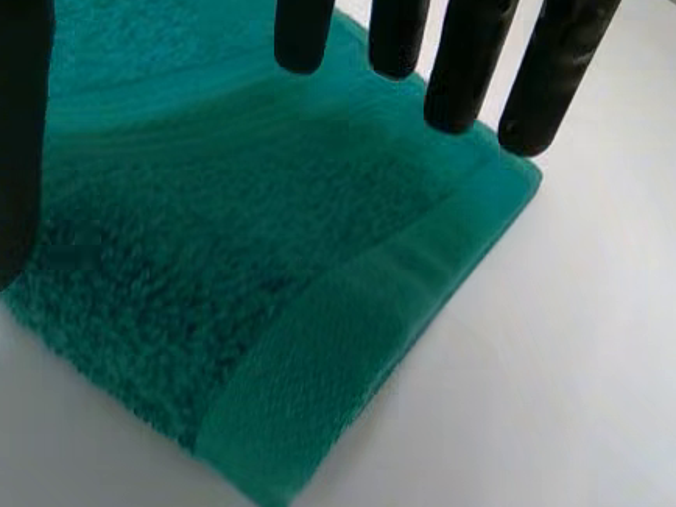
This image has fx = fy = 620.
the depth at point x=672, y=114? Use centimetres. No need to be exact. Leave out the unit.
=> 44
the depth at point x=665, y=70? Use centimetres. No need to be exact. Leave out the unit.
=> 48
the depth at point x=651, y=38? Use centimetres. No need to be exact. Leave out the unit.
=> 51
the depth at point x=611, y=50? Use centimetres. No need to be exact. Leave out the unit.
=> 47
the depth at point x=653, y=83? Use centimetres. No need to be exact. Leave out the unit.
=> 46
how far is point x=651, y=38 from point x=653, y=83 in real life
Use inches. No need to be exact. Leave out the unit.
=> 3
